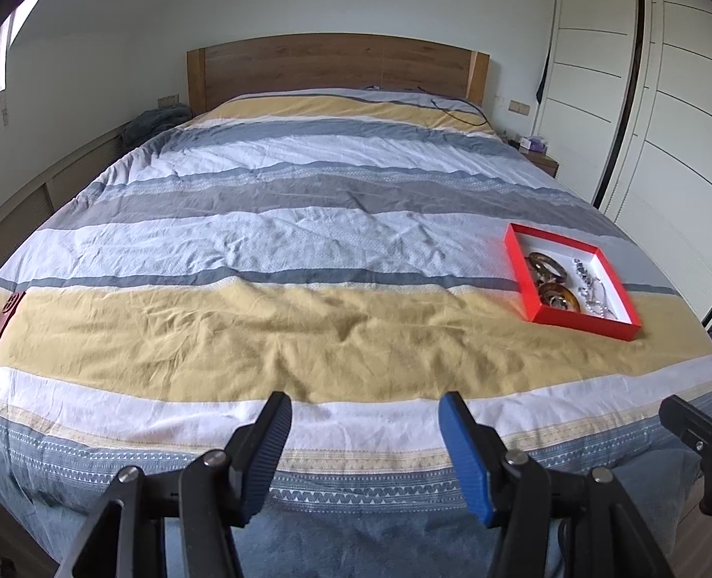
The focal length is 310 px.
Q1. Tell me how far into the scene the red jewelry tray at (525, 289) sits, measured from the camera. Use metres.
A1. I'd say 0.382 m.

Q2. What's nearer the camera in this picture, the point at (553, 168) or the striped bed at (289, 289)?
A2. The nearer one is the striped bed at (289, 289).

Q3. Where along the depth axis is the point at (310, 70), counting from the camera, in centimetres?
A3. It's about 149.4 cm away.

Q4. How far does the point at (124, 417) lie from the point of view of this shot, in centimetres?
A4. The camera is 22.0 cm from the point at (124, 417).

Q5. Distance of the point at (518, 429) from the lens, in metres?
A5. It's about 0.234 m away.

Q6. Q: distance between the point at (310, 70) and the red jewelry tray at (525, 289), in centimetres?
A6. Looks like 177.9 cm.

